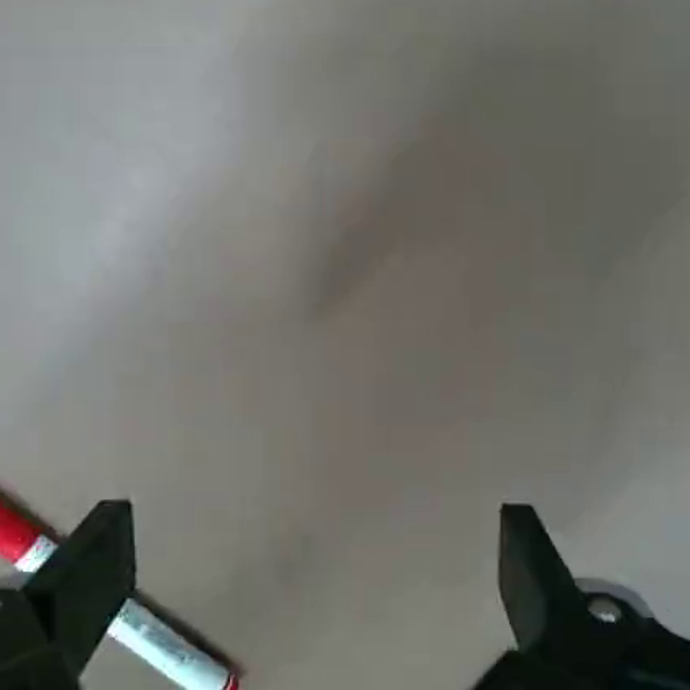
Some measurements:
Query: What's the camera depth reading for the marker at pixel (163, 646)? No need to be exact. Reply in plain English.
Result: Approximately 273 millimetres.
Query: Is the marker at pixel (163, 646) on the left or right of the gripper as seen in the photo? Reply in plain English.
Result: I'm going with left.
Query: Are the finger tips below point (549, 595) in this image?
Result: No.
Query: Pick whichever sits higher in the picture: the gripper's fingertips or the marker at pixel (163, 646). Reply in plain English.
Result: In the picture, the gripper's fingertips appear higher than the marker at pixel (163, 646).
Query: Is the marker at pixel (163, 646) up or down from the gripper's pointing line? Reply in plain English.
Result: You'd move down.
